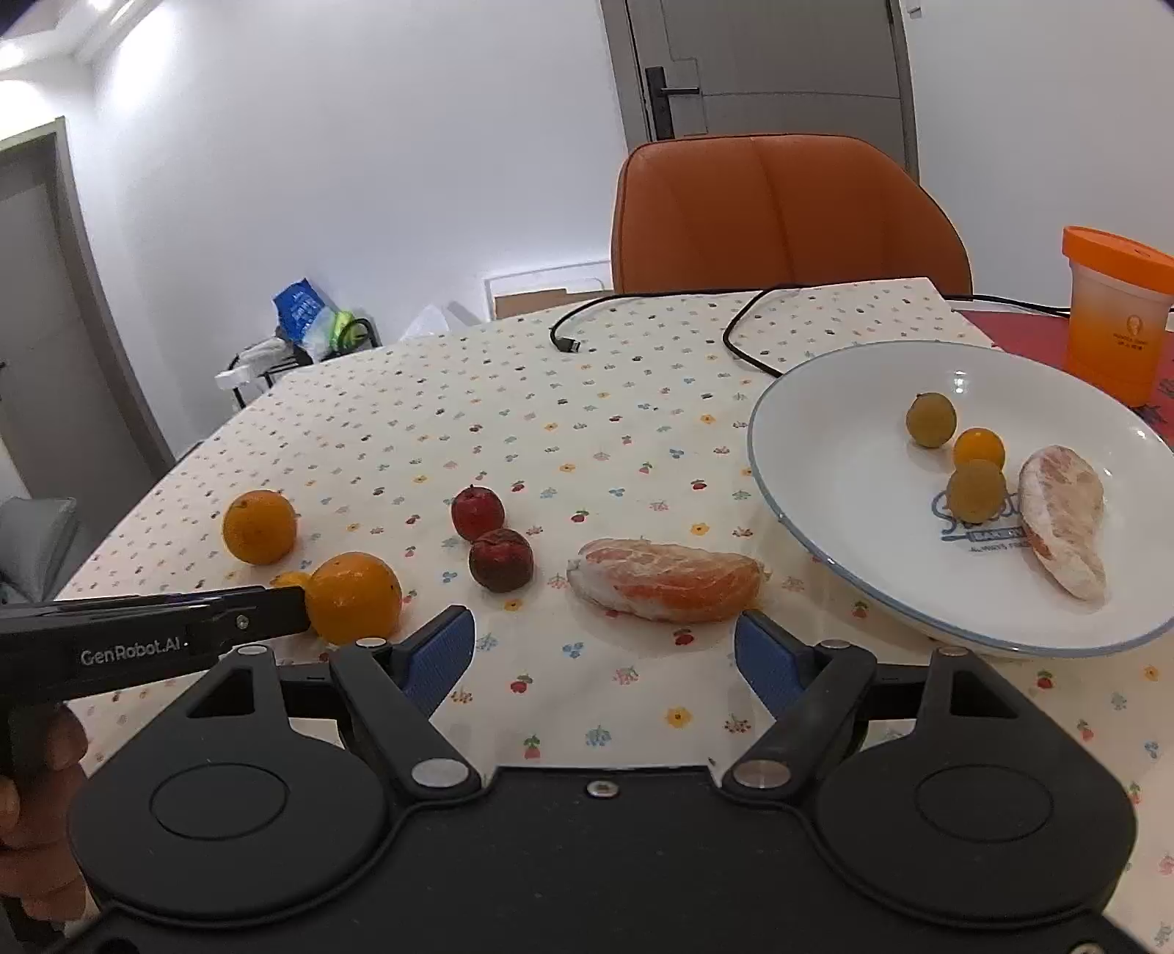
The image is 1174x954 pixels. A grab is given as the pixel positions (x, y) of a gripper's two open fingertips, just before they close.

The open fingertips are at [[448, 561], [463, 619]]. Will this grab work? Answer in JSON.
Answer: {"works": false, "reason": "misses"}

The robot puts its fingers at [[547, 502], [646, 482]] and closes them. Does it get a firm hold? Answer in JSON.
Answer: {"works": false, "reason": "misses"}

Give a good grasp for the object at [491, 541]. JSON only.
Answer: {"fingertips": [[449, 589], [562, 552]]}

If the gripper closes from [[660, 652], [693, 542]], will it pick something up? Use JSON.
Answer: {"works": true}

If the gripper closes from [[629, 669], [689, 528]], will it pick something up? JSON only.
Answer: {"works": true}

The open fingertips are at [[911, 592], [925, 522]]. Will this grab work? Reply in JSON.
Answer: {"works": false, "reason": "misses"}

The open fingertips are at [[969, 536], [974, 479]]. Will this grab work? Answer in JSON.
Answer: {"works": true}

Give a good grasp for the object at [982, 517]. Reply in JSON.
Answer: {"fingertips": [[927, 459], [1038, 550]]}

